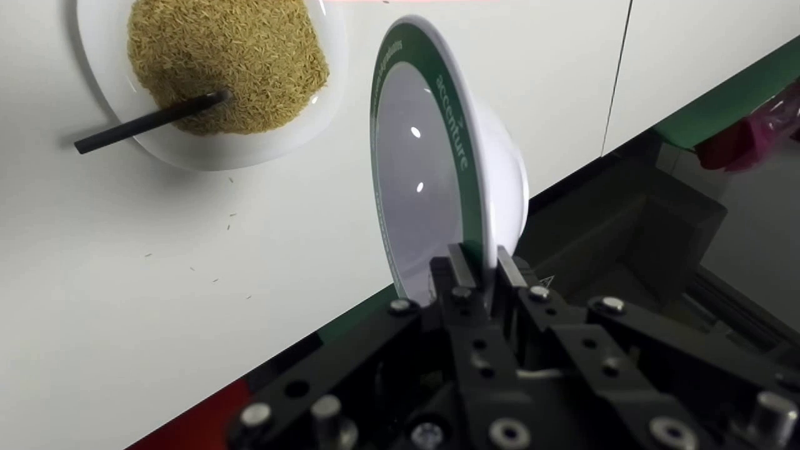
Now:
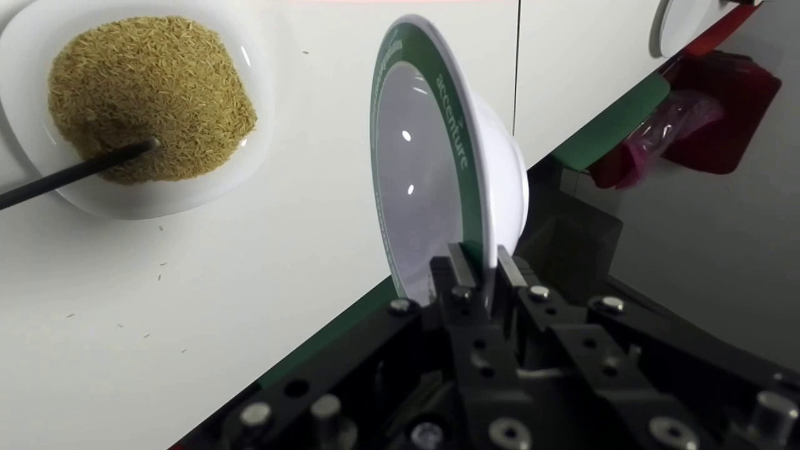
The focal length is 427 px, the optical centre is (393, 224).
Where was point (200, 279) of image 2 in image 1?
[266, 232]
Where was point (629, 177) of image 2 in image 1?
[744, 159]
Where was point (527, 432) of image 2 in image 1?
on the gripper
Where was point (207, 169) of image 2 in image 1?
[276, 124]
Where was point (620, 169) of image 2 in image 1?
[734, 149]
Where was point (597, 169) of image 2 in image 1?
[706, 147]
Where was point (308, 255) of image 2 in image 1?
[372, 218]
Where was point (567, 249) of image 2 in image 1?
[655, 232]
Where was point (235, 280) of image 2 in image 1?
[300, 237]
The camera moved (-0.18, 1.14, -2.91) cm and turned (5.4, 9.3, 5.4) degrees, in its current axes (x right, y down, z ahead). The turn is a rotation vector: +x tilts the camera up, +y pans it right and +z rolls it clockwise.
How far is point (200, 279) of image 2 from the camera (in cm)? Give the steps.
Match in image 1: (266, 232)
Lens distortion: small
Corrected for the turn = (266, 232) rotated by (-5.4, -9.3, -5.4) degrees = (188, 291)
Parallax in x = 188 − 200 = -12 px
Pixels from centre = 188 − 393 = -205 px
Depth = (focal length × move right − pixels from centre × move ahead) / parallax = (427 × (-0.18) − (-205) × (-2.91)) / (-12) = (-76.86 − 596.55) / (-12) = -673.41 / (-12) = 56.1 cm
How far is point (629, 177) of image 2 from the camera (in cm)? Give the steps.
Match in image 1: (744, 159)
Lens distortion: small
Corrected for the turn = (744, 159) rotated by (-5.4, -9.3, -5.4) degrees = (633, 179)
Parallax in x = 633 − 629 = 4 px, too small to triangulate
Estimated depth ≈ 172.0 cm
